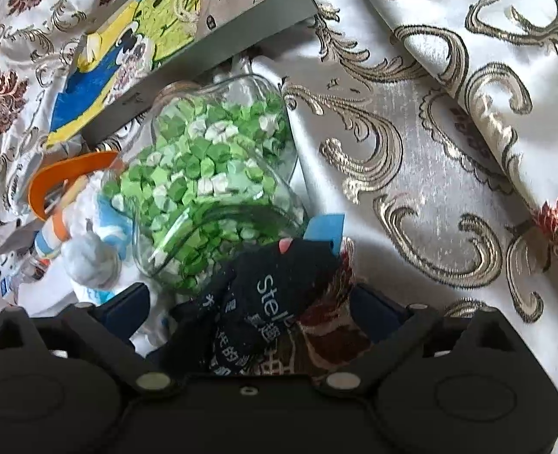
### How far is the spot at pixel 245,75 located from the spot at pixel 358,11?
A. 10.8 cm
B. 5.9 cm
A

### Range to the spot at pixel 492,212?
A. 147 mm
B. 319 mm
A

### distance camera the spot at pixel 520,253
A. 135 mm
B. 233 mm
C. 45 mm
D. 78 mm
A

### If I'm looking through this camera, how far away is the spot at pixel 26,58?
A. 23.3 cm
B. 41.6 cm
B

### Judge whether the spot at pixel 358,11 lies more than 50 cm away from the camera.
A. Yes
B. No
B

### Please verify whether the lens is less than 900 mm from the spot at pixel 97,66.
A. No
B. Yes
B

